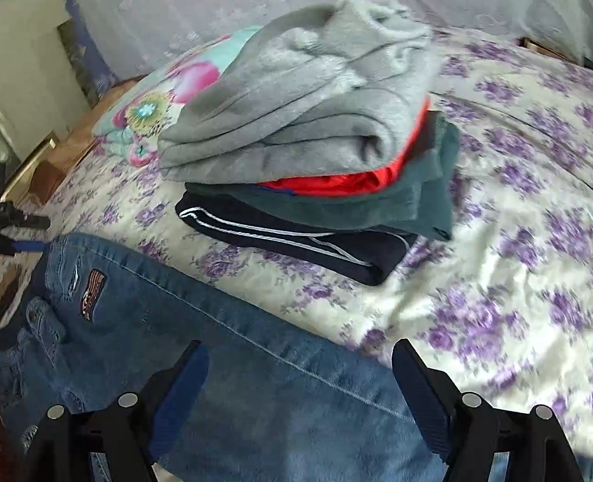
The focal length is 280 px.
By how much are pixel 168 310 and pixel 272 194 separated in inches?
5.33

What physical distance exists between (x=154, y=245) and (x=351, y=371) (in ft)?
0.871

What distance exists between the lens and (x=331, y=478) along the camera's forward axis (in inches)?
4.69

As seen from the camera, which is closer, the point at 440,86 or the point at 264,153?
the point at 264,153

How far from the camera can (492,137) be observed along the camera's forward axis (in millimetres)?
272

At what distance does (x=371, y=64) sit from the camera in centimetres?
14.3

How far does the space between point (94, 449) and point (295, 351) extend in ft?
0.469

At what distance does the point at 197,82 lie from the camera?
0.427 meters

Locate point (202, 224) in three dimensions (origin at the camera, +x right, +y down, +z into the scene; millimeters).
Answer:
(-104, -19, 299)

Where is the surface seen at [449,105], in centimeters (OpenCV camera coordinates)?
(21.2, -19.6, 31.9)

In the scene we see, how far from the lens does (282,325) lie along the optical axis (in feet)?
0.627

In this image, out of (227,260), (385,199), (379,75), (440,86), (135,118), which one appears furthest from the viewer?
(135,118)

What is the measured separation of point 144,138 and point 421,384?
48.6cm

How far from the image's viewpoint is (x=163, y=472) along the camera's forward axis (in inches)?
5.54

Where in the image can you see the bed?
(550, 242)

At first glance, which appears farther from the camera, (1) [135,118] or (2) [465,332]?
(1) [135,118]

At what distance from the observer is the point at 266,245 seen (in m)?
0.252

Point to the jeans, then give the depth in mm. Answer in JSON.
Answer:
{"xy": [218, 368], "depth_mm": 181}

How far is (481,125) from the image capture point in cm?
28.7
